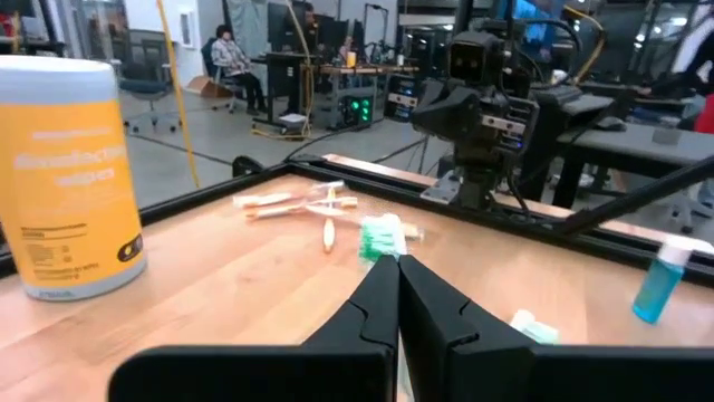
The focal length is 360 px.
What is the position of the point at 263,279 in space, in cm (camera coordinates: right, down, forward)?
(-10.8, 8.4, 40.4)

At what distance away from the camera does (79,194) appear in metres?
0.314

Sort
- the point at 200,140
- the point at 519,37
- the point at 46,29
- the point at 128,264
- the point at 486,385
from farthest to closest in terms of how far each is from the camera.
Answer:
the point at 200,140
the point at 46,29
the point at 519,37
the point at 128,264
the point at 486,385

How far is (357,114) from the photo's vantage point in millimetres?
5080

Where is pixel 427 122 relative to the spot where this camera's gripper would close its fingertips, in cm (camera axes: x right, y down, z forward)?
(5.9, -10.3, 26.0)

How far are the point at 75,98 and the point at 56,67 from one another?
0.026 metres

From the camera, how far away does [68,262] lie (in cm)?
33.1

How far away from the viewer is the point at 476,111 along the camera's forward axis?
387mm

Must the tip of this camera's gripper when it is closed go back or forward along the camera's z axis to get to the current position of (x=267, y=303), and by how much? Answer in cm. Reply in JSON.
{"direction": "forward", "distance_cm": 25.9}

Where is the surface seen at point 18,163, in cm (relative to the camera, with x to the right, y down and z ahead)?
(-27.6, -3.3, 28.9)

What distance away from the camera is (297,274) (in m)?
0.420

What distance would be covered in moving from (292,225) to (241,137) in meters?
4.075

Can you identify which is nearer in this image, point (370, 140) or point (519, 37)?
point (519, 37)

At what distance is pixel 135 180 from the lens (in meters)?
2.906

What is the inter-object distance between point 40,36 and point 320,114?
9.905 ft

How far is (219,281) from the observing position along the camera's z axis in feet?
1.299

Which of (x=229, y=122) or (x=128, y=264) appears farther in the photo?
(x=229, y=122)

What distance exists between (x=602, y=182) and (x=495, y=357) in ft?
12.199

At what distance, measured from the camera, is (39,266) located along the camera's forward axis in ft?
1.072

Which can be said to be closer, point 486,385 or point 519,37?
point 486,385

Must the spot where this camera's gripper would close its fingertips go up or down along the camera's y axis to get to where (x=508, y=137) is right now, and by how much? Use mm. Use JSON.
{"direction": "up", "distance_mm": 92}

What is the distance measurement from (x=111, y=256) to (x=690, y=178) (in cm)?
66.1

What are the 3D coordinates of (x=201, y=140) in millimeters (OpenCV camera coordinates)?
(-1801, -730, 4088)

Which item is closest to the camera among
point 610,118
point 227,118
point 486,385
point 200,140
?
point 486,385

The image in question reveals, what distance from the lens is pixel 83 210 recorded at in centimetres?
32.1

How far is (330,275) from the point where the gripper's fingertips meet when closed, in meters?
0.323

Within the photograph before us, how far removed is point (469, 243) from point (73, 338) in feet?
1.513
